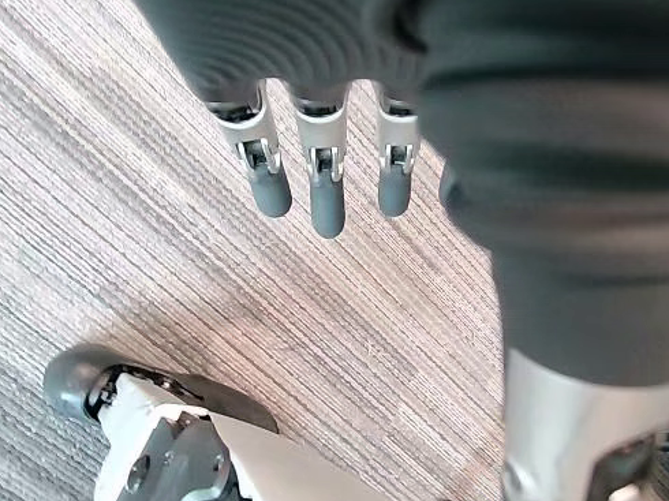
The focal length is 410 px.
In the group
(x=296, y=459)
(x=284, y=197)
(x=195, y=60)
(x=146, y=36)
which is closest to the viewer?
(x=195, y=60)

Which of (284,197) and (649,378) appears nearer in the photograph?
(649,378)

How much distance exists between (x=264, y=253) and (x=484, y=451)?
0.34 meters

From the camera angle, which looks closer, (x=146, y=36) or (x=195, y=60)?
(x=195, y=60)

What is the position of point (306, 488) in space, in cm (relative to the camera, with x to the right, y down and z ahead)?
(-0.6, 5.4, 9.0)

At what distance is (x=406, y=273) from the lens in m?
0.47

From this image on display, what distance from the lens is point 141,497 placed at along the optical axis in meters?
0.14

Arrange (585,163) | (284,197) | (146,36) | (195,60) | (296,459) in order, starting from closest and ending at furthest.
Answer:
(585,163) → (195,60) → (296,459) → (284,197) → (146,36)

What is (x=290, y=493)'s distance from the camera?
0.09 meters

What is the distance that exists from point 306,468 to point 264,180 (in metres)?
0.10

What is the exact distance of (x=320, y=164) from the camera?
0.16 m

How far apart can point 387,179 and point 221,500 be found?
0.12 meters

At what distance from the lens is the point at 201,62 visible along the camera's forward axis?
0.270ft

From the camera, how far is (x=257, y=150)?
147 millimetres

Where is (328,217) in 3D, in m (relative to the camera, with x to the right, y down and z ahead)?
(-0.002, -0.013, 0.172)

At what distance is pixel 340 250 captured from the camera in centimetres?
44.4

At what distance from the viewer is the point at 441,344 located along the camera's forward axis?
46.8cm

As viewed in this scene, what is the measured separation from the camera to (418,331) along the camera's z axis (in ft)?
1.51

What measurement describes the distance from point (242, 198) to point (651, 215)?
1.290 ft

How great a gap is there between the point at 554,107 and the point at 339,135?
0.343 ft

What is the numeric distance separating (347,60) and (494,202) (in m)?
0.04

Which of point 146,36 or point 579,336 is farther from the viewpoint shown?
point 146,36

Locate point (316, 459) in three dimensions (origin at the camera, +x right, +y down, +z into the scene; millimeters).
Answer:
(-5, 60, 113)
